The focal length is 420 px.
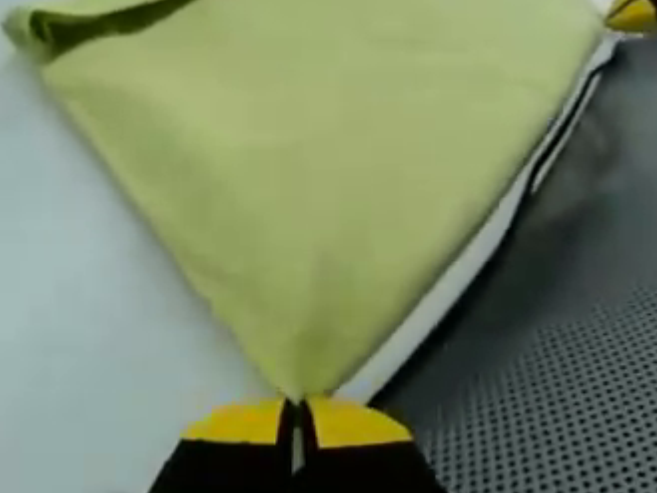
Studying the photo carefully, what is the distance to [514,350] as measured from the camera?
0.16 m

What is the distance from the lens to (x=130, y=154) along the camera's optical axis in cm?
12.5

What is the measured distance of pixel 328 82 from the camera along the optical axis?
149 mm

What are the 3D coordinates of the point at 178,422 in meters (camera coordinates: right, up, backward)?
(-0.044, -0.054, -0.114)

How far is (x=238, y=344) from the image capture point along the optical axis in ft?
0.41

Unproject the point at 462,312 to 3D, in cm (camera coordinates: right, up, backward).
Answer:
(5.2, -2.6, -15.6)

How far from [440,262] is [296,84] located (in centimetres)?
8.2

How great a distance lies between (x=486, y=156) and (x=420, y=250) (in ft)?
0.18

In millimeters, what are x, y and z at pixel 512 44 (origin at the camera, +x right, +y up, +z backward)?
(100, 105, -192)

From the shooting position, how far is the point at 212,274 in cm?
12.3

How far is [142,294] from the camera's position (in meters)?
0.12

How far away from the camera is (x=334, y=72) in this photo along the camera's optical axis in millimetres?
152

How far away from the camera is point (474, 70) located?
0.571 ft

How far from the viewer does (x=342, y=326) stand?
0.415ft

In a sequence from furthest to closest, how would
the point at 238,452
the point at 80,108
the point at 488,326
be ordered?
the point at 488,326 > the point at 80,108 > the point at 238,452

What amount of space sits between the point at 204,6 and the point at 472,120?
120 mm

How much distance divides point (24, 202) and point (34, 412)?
0.07 meters

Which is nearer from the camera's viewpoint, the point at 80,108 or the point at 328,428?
the point at 328,428

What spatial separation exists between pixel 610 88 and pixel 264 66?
0.25 metres

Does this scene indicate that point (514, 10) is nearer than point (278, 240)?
No

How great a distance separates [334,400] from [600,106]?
25.3cm

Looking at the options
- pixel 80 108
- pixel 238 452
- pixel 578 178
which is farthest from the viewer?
pixel 578 178

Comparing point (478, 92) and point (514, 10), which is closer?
point (478, 92)
